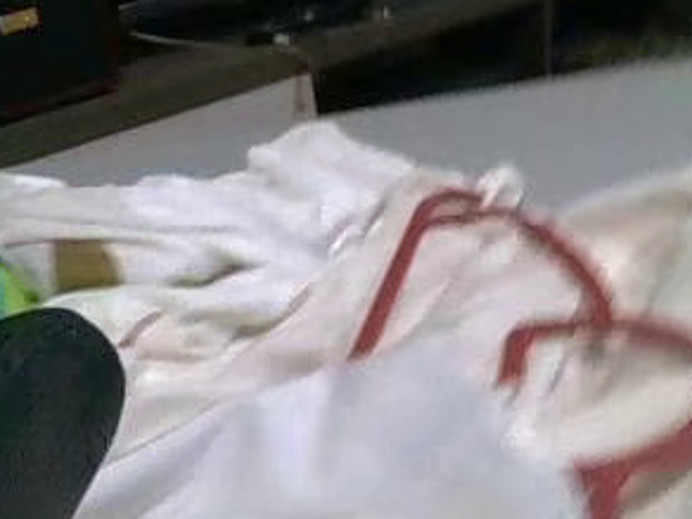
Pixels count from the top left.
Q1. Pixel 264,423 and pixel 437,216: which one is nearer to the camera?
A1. pixel 264,423

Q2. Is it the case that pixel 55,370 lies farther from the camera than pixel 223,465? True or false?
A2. False

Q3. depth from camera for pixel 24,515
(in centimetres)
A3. 8.0

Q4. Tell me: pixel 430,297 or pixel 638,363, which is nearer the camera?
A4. pixel 638,363

